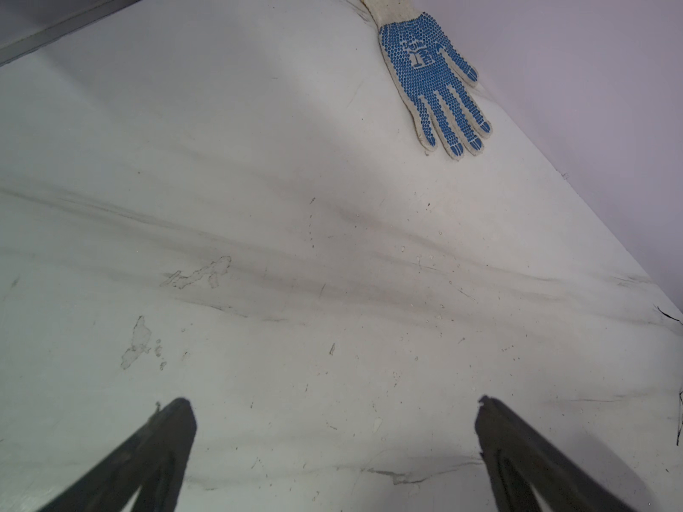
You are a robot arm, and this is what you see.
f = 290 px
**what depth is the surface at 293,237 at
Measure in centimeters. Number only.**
23.7

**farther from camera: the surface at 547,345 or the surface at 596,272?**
surface at 596,272

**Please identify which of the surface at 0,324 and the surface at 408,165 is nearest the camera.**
surface at 0,324

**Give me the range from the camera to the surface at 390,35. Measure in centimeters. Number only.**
33.4

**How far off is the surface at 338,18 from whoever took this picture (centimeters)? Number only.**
31.8

